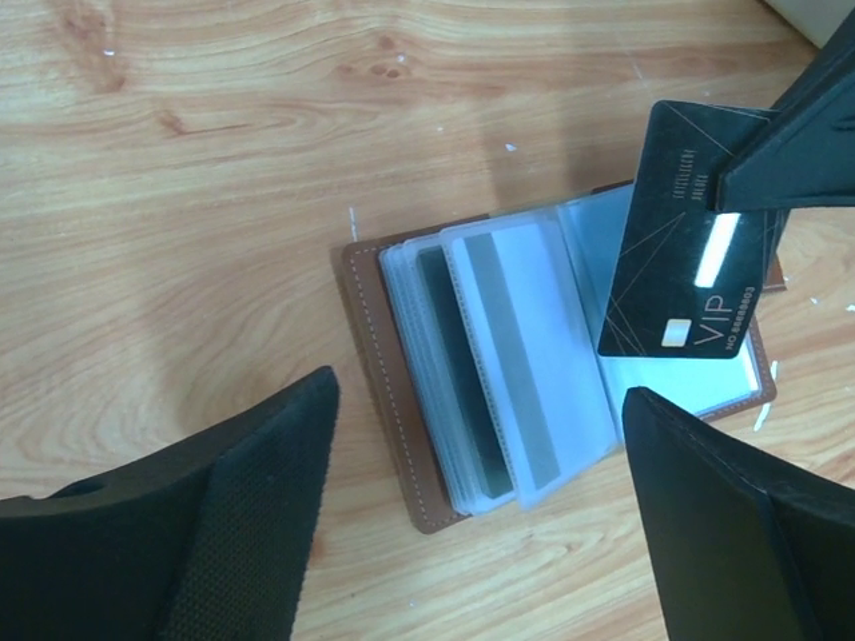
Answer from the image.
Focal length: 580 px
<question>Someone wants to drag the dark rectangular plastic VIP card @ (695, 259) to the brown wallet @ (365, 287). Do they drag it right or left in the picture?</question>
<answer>Left</answer>
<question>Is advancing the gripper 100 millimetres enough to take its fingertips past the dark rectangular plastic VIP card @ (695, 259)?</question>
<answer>Yes</answer>
